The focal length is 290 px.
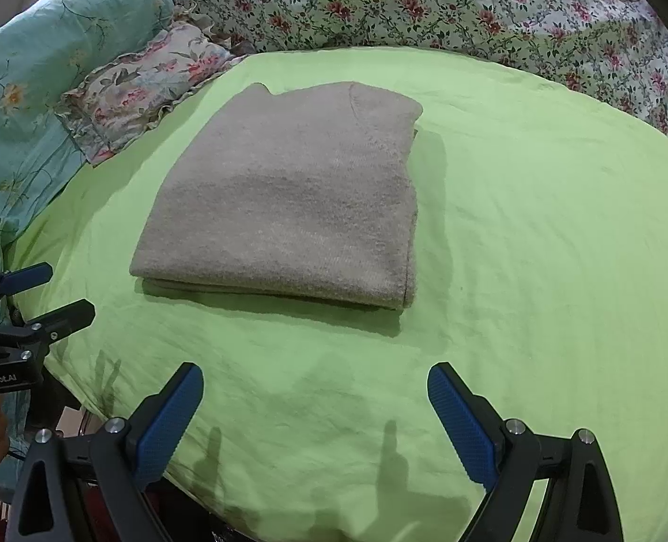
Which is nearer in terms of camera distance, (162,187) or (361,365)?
(361,365)

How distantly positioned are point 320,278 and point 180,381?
0.332ft

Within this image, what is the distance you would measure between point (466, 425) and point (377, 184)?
0.160 m

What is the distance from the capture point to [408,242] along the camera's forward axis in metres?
0.171

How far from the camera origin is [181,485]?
0.449 feet

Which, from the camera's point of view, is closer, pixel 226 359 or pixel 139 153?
pixel 226 359

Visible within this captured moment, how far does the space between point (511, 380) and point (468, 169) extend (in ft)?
0.671

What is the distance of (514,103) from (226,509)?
555 millimetres

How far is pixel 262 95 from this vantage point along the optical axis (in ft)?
1.039

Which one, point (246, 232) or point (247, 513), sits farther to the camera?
point (246, 232)

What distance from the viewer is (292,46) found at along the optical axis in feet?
1.634

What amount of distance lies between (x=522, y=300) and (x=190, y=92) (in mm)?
694

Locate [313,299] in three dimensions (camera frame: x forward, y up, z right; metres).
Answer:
(0.199, -0.019, -0.014)

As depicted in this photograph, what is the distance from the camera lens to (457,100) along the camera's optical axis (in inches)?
12.90

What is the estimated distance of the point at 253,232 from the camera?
0.192 m

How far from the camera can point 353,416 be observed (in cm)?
15.4

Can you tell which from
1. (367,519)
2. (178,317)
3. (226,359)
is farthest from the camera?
(178,317)

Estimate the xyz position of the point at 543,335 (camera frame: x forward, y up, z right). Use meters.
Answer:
(0.154, -0.041, 0.142)

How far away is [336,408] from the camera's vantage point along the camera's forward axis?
0.517 ft

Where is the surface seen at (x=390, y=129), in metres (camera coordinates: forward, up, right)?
(0.224, 0.120, 0.050)

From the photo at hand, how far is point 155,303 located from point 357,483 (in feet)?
0.689

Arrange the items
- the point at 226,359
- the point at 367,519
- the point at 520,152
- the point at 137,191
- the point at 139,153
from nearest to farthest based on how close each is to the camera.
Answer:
the point at 367,519 < the point at 226,359 < the point at 520,152 < the point at 137,191 < the point at 139,153

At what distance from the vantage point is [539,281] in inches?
7.01
